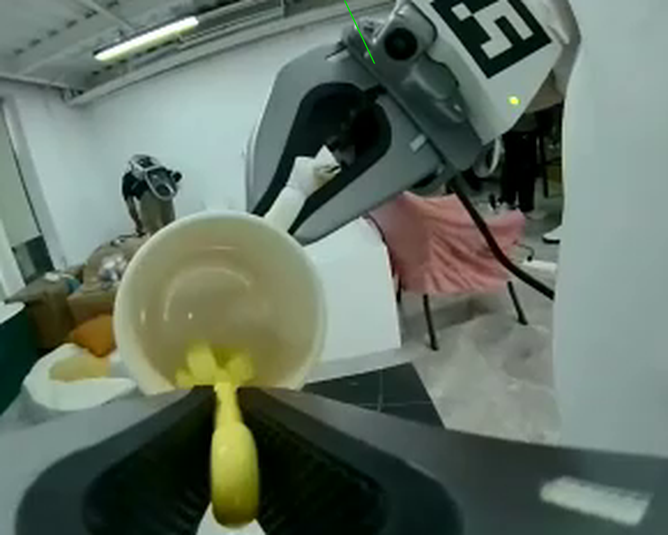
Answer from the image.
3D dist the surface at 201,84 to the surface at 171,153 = 1.03 m
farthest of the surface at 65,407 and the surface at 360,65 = The surface at 65,407
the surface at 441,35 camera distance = 0.17 m
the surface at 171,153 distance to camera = 4.14 m
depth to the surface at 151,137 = 3.99 m
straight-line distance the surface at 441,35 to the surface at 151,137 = 4.83 m
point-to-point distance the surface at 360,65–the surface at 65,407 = 2.01 m
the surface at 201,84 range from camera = 3.89 m
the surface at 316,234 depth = 0.18 m
